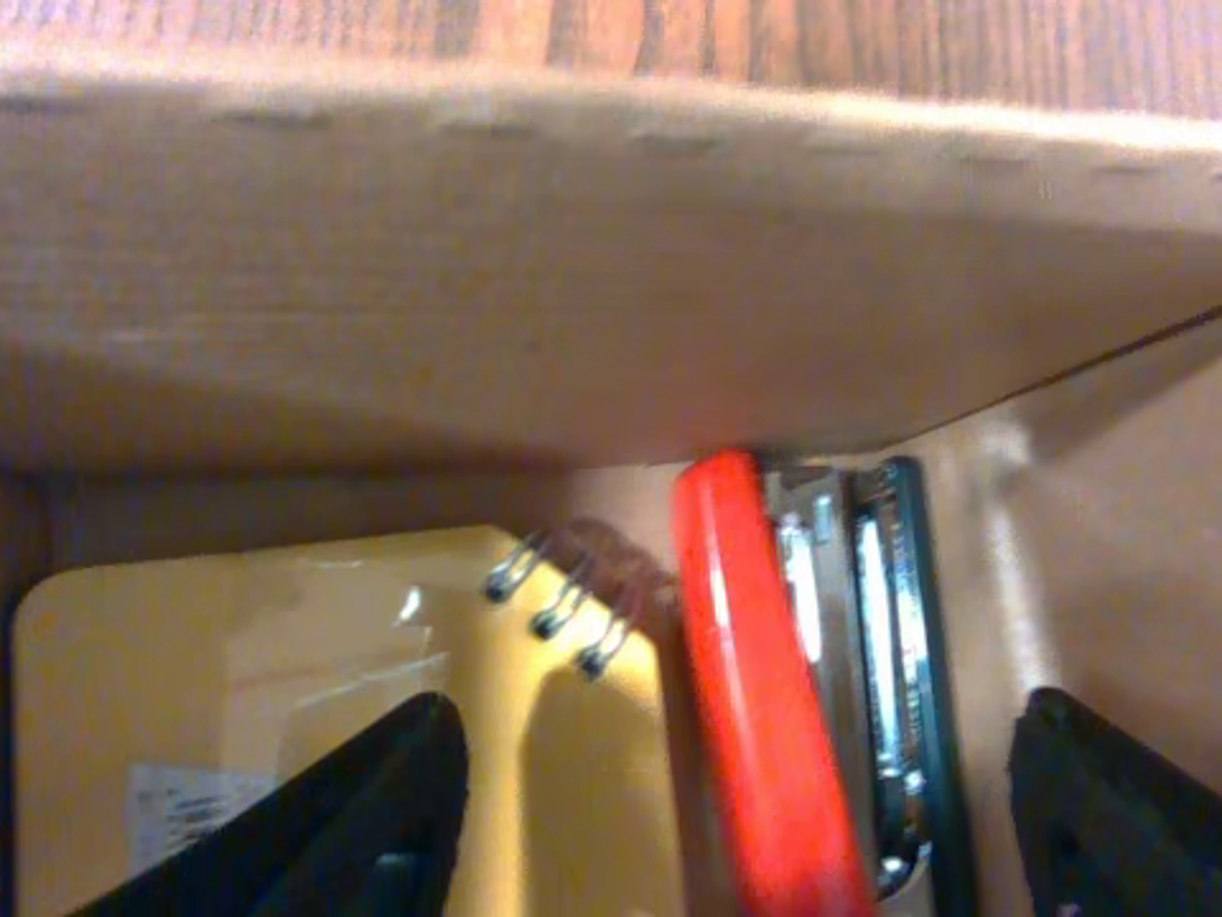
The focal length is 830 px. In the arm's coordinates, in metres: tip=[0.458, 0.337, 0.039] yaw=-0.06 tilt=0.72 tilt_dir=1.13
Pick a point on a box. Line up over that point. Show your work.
Box: pixel (342, 301)
Going straight down, the gripper lands at: (669, 734)
Error right in the picture ≈ -0.041 m
Error up in the picture ≈ 0.040 m
Picture right, in the arm's axes = (cos(yaw), sin(yaw)) = (cos(-0.06), sin(-0.06)) = (0.998, -0.060)
Picture up, in the arm's axes = (-sin(yaw), cos(yaw)) = (0.060, 0.998)
Move = error right × picture right + error up × picture up = -0.041 × (0.998, -0.060) + 0.040 × (0.060, 0.998) = (-0.039, 0.042) m
Target = tip + move = (0.458, 0.337) + (-0.039, 0.042) = (0.419, 0.379) m
Length of the move = √((-0.039)² + 0.042²) = 0.057 m
Lined up already (within 0.02 m)? 0.057 ≥ 0.02, so no
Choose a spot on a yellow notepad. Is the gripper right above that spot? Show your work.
Yellow notepad: pixel (207, 666)
Going straight down, the gripper lands at: (669, 734)
Error right in the picture ≈ -0.062 m
Error up in the picture ≈ 0.009 m
Picture right, in the arm's axes = (cos(yaw), sin(yaw)) = (cos(-0.06), sin(-0.06)) = (0.998, -0.060)
Picture up, in the arm's axes = (-sin(yaw), cos(yaw)) = (0.060, 0.998)
Move = error right × picture right + error up × picture up = -0.062 × (0.998, -0.060) + 0.009 × (0.060, 0.998) = (-0.061, 0.013) m
Target = tip + move = (0.458, 0.337) + (-0.061, 0.013) = (0.397, 0.350) m
Length of the move = √((-0.061)² + 0.013²) = 0.062 m
Lined up (within 0.02 m)? 0.062 ≥ 0.02, so no
